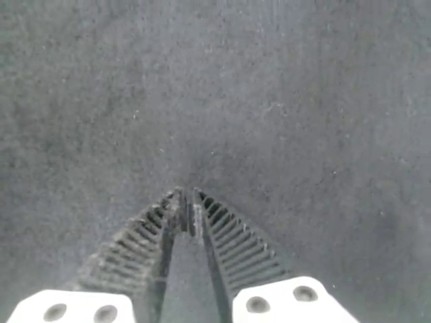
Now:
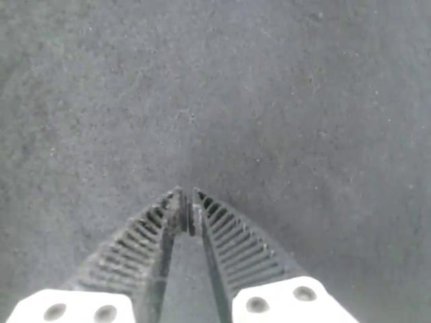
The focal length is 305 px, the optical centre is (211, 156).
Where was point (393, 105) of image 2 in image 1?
out of view
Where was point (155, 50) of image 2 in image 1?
[265, 34]
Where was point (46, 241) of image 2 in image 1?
[109, 203]
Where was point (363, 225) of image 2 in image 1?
[414, 260]
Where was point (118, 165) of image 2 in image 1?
[198, 144]
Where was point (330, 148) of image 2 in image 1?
[406, 178]
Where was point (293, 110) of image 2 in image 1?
[382, 130]
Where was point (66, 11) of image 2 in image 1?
out of view
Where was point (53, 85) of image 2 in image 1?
[154, 44]
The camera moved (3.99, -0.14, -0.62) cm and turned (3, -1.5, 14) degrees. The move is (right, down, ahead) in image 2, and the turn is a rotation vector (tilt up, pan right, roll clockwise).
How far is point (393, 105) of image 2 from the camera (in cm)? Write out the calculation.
Same point in image 1: out of view, so can't triangulate
Estimated depth ≈ 15.7 cm
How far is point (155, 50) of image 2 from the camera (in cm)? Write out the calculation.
Same point in image 1: (265, 34)
Lens distortion: small
With the camera's turn undone = (265, 34) rotated by (-3, 1.5, -14) degrees = (243, 41)
Parallax in x = 243 - 155 = 88 px
Pixels from centre = 243 - 211 = 32 px
Depth = (focal length · move right - pixels from centre · move ahead) / parallax = (305 · 3.99 - 32 · (-0.62)) / 88 = (1216.95 - (-19.84)) / 88 = 1236.79 / 88 = 14.1 cm
